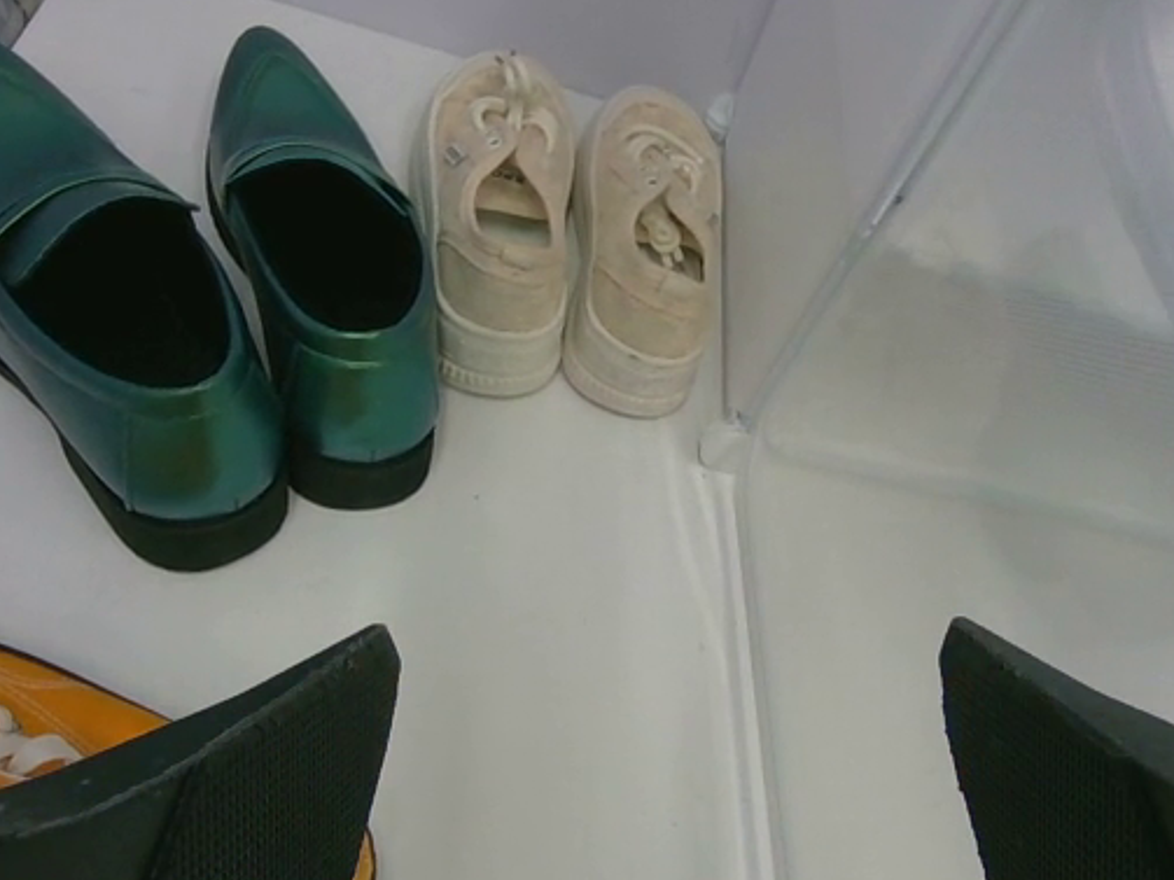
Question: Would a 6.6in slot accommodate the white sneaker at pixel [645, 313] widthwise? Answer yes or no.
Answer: Yes

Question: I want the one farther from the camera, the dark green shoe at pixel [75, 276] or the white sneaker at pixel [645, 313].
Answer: white sneaker

